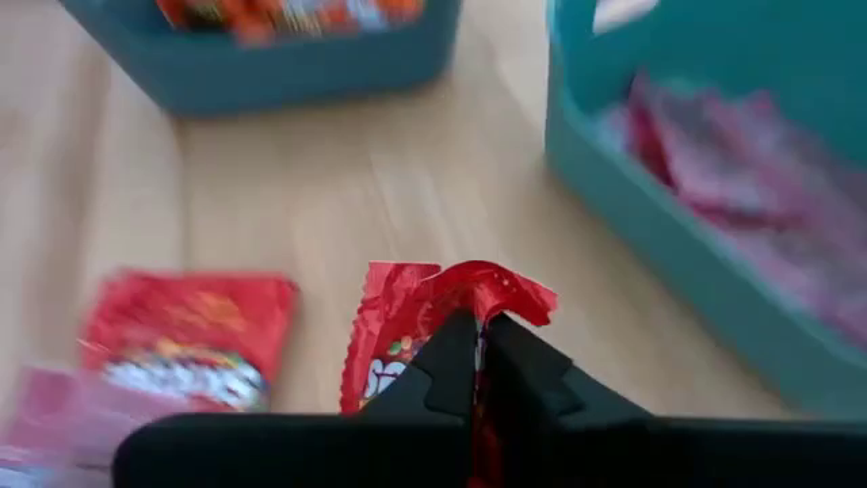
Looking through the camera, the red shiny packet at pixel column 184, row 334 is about 6.8 inches away.
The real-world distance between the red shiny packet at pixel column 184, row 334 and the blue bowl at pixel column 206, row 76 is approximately 5.3 inches.
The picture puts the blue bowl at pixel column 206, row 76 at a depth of 8.8 inches.
